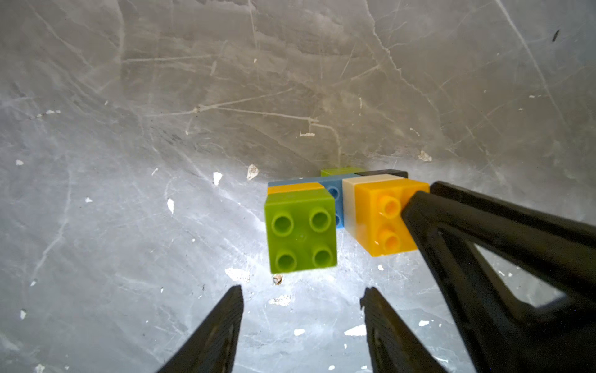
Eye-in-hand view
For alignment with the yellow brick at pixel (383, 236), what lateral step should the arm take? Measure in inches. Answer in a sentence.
In the left-right direction, the yellow brick at pixel (383, 236) is displaced from the claw by 1.6 in right.
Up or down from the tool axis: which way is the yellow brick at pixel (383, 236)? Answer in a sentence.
For pointing at the yellow brick at pixel (383, 236), the required vertical shift in gripper coordinates is up.
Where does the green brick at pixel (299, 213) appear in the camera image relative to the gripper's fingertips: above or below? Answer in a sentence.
In the camera image, the green brick at pixel (299, 213) is above the gripper's fingertips.
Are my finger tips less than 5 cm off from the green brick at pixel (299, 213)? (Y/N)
Y.
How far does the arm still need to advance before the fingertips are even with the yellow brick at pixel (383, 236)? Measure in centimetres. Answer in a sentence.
The yellow brick at pixel (383, 236) lies ahead of the gripper tips, along the gripper axis, by 1.5 cm.
